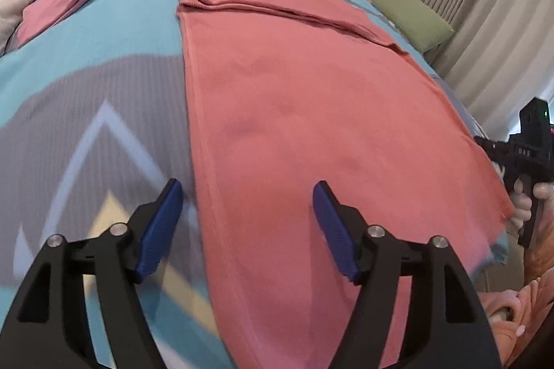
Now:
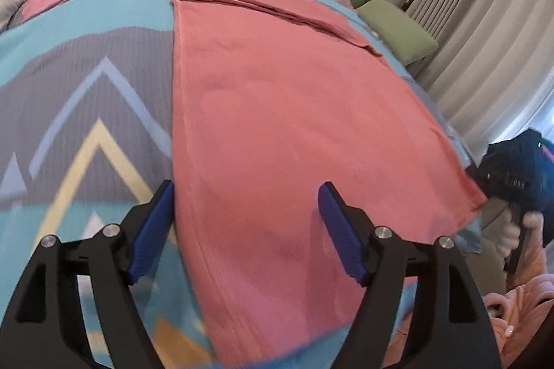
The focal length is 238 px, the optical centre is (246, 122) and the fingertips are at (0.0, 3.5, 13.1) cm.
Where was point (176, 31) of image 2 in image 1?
[185, 53]
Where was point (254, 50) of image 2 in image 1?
[275, 65]
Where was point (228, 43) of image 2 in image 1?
[245, 61]
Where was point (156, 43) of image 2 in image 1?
[162, 73]
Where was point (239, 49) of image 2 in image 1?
[258, 67]
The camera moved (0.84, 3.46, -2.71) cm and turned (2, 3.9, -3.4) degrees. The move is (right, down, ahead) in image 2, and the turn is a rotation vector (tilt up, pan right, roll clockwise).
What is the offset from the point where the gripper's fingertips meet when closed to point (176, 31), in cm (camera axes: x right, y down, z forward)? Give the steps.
Match in image 1: (185, 53)
Lens distortion: too large to triangulate
Depth: about 20.5 cm
Right of the camera: about -6.6 cm
Down from the camera: about -8.6 cm
From the fingertips = (right, down, depth) - fingertips = (-6.6, -8.6, 20.5) - (0.0, 3.5, 13.1) = (-6.6, -12.1, 7.4) cm
Would the fingertips close on that exact spot? no
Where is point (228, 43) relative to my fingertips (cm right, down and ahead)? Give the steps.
Match in image 1: (245, 61)
Lens distortion: too large to triangulate
Depth: about 21.6 cm
Right of the camera: about -1.7 cm
Down from the camera: about -7.5 cm
From the fingertips = (right, down, depth) - fingertips = (-1.7, -7.5, 21.6) - (0.0, 3.5, 13.1) = (-1.7, -11.0, 8.5) cm
Would the fingertips close on that exact spot? no
